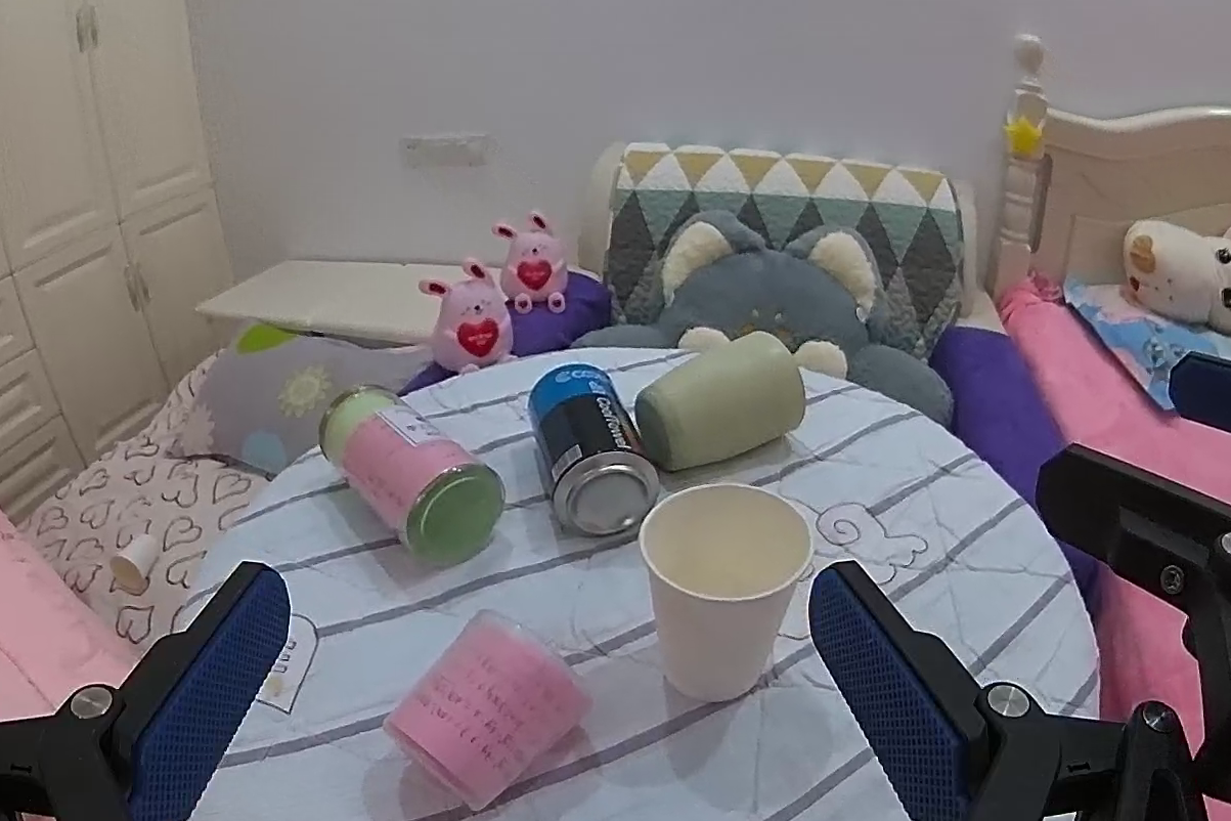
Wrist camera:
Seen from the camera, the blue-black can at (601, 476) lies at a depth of 35.1 cm.
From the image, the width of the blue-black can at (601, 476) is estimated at 6.1 cm.
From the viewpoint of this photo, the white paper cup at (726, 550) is 27.8 cm away.
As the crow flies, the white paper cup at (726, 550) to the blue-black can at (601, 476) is 9.4 cm.
